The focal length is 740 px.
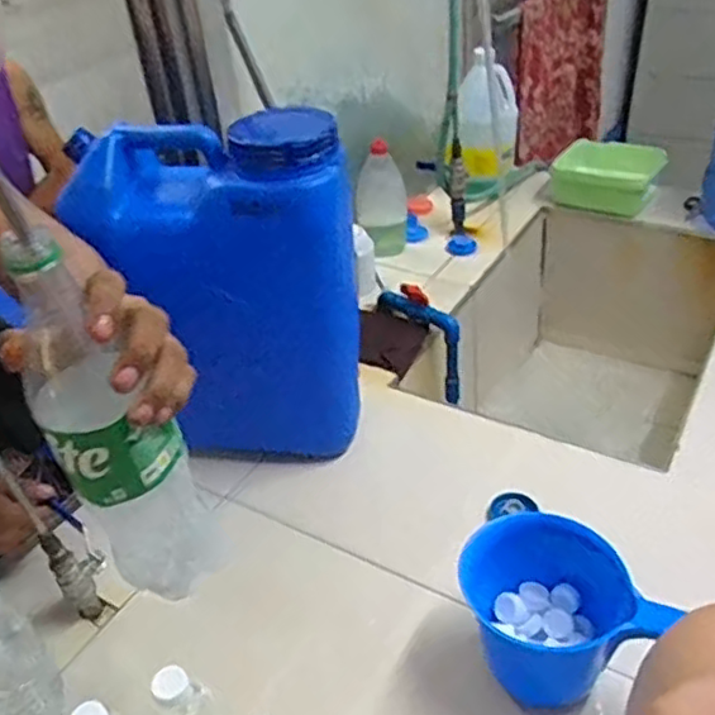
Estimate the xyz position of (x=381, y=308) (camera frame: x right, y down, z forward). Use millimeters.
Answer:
(41, -85, 1269)

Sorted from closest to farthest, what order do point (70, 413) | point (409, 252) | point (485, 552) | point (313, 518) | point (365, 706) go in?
point (70, 413)
point (485, 552)
point (365, 706)
point (313, 518)
point (409, 252)

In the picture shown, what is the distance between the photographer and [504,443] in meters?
1.018

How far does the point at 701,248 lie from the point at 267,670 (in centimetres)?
108.2

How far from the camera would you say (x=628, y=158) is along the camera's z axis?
5.002 ft

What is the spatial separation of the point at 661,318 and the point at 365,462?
2.756 ft

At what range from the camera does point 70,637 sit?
32.39 inches

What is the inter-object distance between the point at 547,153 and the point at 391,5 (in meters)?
0.833

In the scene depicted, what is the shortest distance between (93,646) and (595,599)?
53.1 cm

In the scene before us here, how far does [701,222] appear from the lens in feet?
4.712

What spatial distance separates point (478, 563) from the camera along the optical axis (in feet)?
2.465

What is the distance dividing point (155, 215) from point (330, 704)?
591 mm

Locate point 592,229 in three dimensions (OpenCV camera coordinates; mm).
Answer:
(483, -263, 1528)

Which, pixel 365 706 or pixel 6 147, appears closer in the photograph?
pixel 365 706

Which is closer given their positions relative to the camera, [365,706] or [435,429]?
[365,706]

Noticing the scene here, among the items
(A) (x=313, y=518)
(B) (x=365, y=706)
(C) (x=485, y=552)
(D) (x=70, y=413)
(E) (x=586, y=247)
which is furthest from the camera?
(E) (x=586, y=247)

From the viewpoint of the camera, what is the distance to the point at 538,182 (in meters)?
1.562

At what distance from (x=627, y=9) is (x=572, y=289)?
4.868 feet

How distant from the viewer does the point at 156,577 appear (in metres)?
0.537

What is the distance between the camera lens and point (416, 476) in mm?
1044

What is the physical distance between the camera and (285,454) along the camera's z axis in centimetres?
97.7

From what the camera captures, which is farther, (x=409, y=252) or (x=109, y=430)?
(x=409, y=252)

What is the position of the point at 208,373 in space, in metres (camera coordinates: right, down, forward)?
(-0.185, 0.020, 0.913)
